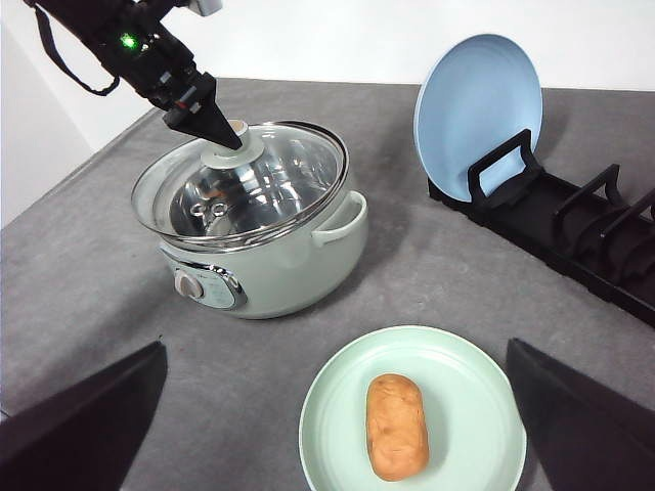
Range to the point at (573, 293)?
Close to 49.7 cm.
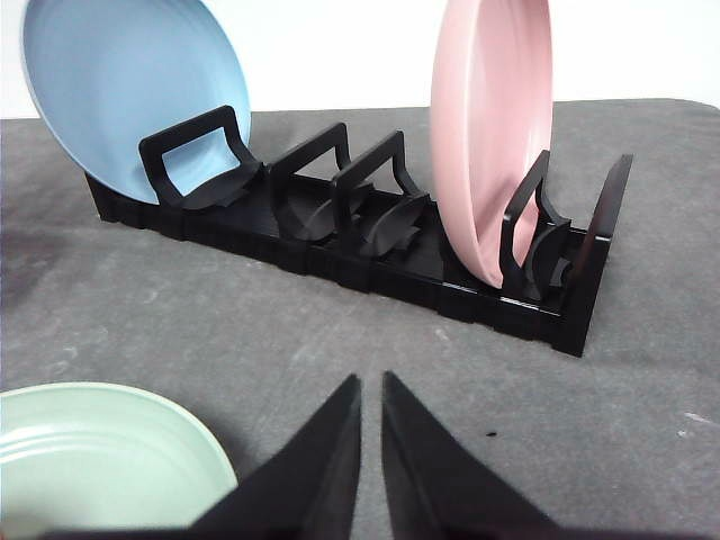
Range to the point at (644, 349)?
Close to 29.7 cm.
